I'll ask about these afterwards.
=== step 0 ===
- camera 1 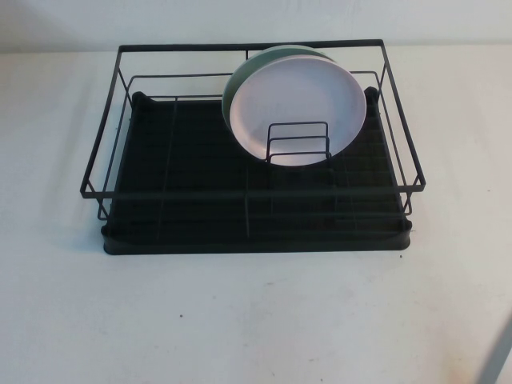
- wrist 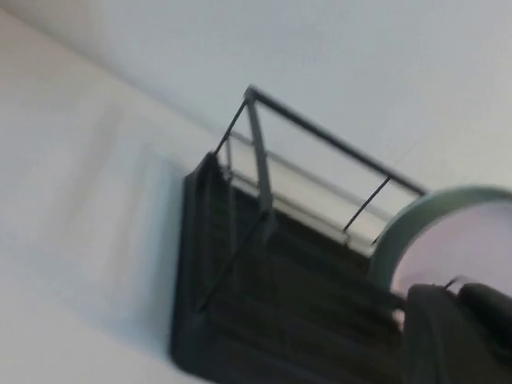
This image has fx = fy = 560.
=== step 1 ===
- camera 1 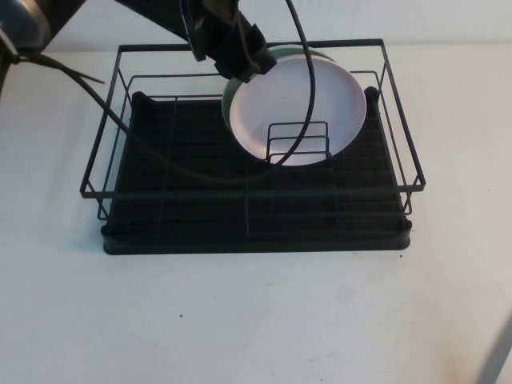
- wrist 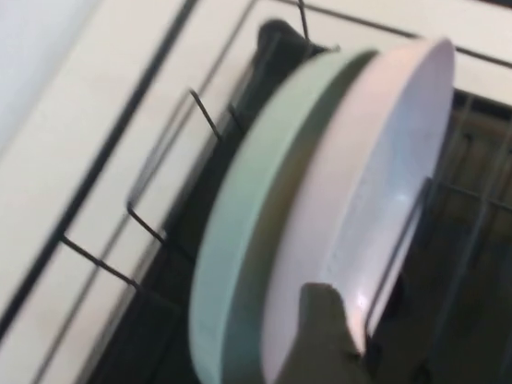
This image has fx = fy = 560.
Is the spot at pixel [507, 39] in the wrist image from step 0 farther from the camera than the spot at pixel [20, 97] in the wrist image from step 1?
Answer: Yes.
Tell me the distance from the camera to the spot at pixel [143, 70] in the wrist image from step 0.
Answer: 74.3 cm.
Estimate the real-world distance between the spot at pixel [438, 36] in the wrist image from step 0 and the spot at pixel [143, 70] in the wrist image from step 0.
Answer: 37.8 cm.
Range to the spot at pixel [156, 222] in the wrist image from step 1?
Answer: 42.5 cm.
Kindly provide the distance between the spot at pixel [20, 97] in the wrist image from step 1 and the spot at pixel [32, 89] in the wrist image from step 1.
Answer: 1.4 cm.
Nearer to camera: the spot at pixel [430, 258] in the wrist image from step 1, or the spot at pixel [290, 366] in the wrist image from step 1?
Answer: The spot at pixel [290, 366] in the wrist image from step 1.
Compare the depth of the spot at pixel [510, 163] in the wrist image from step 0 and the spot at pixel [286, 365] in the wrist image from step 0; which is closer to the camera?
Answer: The spot at pixel [286, 365] in the wrist image from step 0.
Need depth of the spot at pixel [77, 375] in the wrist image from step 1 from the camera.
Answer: 38.7 cm.
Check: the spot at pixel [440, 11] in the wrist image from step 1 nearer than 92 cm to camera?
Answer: Yes.
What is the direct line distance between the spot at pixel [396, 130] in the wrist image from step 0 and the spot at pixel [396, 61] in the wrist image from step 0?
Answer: 10.2 cm.
